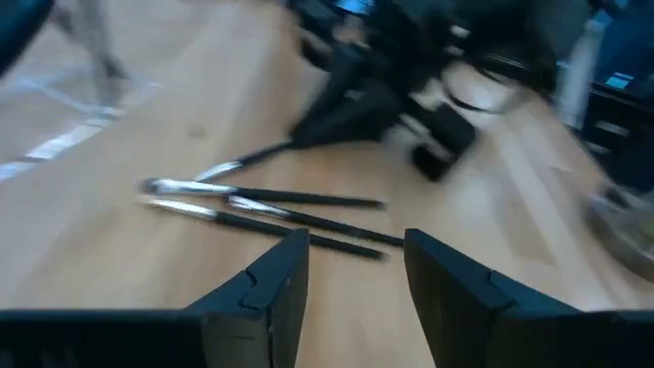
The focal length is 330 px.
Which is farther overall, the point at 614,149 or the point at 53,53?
the point at 614,149

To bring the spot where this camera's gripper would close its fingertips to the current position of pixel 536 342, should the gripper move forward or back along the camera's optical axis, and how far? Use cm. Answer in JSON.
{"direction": "back", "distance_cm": 6.1}

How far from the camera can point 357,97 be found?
248mm

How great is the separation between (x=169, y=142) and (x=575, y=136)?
0.486 metres

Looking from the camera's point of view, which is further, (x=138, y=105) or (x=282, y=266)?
(x=138, y=105)

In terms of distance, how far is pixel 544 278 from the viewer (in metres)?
0.231

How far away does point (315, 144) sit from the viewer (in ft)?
0.845

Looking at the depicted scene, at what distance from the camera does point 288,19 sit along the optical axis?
43.0 cm

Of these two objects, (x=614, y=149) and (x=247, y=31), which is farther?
(x=614, y=149)

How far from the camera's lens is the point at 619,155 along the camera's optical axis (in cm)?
59.3

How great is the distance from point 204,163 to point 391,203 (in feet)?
0.433

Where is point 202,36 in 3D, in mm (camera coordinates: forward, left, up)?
(333, 128, 153)

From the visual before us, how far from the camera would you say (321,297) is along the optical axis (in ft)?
0.570

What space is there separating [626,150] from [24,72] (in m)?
0.822

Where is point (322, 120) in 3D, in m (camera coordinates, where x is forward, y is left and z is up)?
(0.250, 0.005, 0.051)

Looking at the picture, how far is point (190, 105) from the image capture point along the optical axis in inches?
9.91

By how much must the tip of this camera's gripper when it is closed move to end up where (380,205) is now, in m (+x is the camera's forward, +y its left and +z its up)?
(0.126, -0.026, 0.006)

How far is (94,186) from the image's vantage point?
181 millimetres

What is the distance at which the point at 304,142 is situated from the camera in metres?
0.250

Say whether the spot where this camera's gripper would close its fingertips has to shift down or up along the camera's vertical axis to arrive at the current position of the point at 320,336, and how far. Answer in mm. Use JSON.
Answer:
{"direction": "down", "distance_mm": 53}

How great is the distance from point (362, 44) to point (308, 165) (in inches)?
4.05

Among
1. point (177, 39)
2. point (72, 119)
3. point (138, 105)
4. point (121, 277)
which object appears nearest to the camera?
point (121, 277)

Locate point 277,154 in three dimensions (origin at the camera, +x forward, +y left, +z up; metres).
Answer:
(0.242, 0.038, 0.024)

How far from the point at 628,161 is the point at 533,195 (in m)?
0.467

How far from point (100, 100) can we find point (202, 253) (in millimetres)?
144

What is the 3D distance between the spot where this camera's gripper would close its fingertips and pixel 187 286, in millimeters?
96

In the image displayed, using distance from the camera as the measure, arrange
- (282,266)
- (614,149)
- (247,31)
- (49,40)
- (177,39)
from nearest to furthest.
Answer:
1. (282,266)
2. (49,40)
3. (177,39)
4. (247,31)
5. (614,149)
